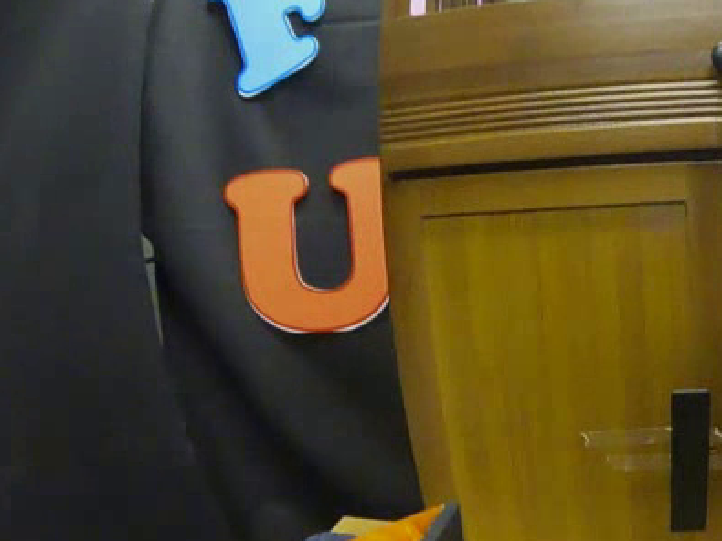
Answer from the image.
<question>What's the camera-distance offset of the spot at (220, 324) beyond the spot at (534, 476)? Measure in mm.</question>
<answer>539</answer>
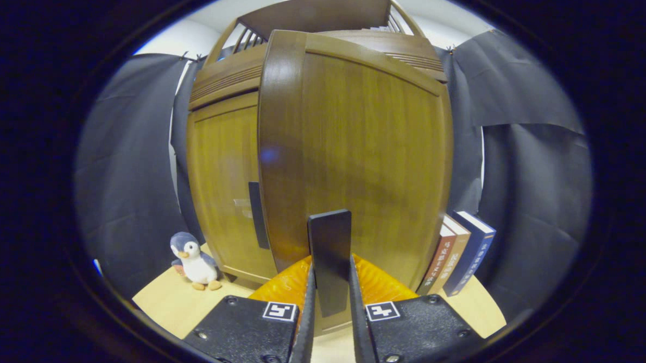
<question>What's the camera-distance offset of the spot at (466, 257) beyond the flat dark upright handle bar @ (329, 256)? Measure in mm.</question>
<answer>165</answer>
